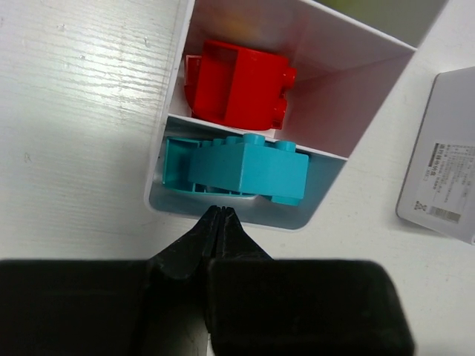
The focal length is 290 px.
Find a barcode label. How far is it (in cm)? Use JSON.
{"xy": [436, 211], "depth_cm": 24.5}
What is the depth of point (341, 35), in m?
0.12
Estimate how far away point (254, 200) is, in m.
0.21
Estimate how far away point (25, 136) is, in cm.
18.2
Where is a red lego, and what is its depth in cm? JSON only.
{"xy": [236, 84], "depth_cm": 11.9}
